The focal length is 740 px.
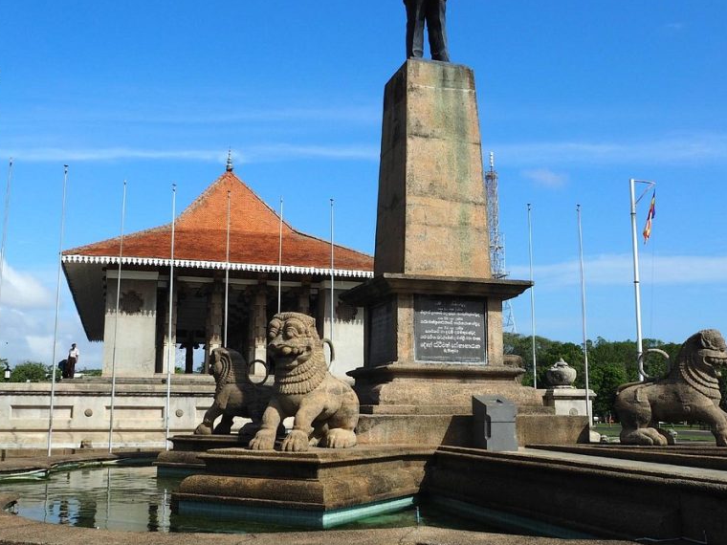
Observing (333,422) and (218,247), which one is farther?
(218,247)

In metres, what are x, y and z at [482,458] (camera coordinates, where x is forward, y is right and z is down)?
(6.59, 1.05, 1.65)

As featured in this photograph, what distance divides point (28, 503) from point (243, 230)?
26.5m

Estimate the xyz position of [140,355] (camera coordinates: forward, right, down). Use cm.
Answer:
(2918, -881, 326)

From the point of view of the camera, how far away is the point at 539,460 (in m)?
5.92

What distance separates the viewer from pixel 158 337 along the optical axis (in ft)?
115

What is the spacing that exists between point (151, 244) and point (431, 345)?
20315 millimetres

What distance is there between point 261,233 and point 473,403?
2461cm

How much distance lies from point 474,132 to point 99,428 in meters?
11.8

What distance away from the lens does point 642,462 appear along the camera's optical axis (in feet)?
22.6

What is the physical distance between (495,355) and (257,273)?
20.8 m

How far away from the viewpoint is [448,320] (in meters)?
9.48

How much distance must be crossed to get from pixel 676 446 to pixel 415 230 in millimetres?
4018

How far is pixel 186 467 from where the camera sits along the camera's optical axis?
9.04 metres

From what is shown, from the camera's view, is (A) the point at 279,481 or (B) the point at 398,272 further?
(B) the point at 398,272

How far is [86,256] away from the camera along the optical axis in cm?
2596

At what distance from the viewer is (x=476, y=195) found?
1026cm

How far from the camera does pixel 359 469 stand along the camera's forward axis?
6.50 metres

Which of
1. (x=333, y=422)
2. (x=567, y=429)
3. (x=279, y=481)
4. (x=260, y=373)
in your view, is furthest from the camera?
(x=260, y=373)

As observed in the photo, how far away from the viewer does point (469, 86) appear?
10597 millimetres

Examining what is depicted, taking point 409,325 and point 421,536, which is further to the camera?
point 409,325

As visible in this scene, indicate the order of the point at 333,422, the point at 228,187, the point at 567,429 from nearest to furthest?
the point at 333,422 < the point at 567,429 < the point at 228,187

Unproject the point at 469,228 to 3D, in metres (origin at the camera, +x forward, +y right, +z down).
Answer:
(10.04, 1.42, -0.60)
